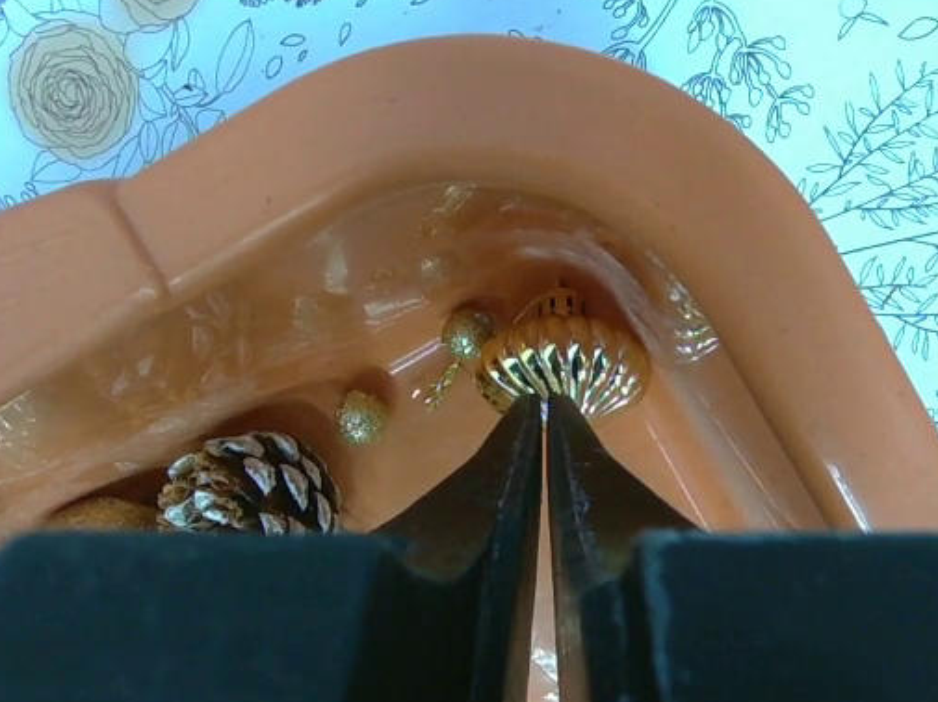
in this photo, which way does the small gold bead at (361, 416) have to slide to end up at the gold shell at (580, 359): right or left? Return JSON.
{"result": "right"}

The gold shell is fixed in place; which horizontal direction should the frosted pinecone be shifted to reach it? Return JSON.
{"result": "right"}

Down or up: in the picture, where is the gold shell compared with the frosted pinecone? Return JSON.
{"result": "up"}

